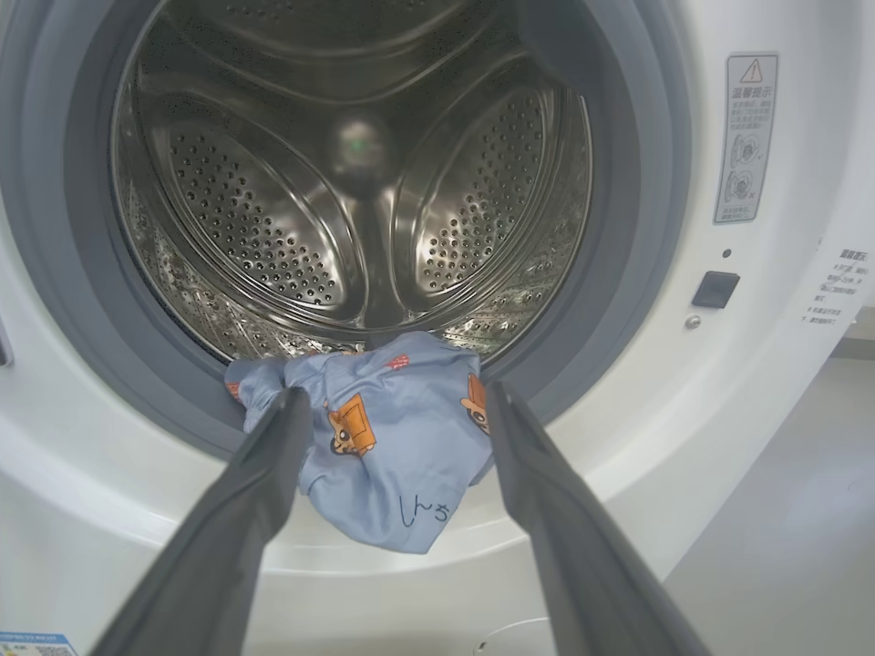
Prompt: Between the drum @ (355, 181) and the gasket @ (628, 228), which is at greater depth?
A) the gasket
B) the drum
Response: B) the drum

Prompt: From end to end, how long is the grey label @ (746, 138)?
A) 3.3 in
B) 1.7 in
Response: A) 3.3 in

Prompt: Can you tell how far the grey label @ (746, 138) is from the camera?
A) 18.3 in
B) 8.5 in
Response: B) 8.5 in

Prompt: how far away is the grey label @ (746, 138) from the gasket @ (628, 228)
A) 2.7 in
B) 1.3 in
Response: A) 2.7 in

